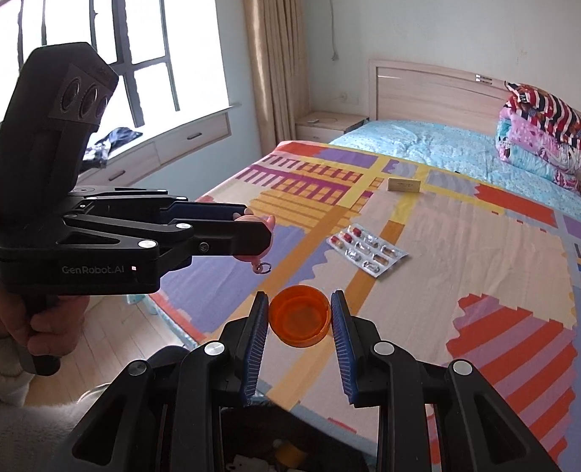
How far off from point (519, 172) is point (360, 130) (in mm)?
1058

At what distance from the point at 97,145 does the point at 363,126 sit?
6.212ft

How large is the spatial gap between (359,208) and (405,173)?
15.3 centimetres

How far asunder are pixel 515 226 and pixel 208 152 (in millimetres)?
1655

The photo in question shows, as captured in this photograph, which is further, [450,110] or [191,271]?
[450,110]

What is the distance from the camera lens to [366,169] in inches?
18.77

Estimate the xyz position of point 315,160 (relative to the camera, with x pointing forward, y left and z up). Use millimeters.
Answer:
(530, -52, 159)

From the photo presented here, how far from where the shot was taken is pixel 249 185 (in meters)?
0.484

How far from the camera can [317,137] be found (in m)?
1.880

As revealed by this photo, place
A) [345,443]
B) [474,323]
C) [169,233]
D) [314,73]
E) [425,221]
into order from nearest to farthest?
[169,233], [345,443], [474,323], [425,221], [314,73]

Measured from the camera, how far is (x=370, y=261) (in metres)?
0.296

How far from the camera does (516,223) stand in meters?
0.300

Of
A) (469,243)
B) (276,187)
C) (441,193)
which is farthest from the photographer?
(276,187)

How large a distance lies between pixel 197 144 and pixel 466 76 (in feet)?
6.163

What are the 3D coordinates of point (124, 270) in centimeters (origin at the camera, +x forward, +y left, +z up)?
(7.6, 5.8, -1.1)

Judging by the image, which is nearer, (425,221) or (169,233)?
(169,233)

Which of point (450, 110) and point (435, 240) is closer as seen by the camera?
point (435, 240)

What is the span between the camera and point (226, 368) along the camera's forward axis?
0.072 m

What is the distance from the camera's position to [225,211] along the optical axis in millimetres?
162

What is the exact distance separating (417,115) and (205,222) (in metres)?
2.040

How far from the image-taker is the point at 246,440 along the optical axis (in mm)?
320

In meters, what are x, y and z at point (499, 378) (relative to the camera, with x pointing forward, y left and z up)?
(0.154, -0.190, -0.132)

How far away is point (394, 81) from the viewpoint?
5.253 ft
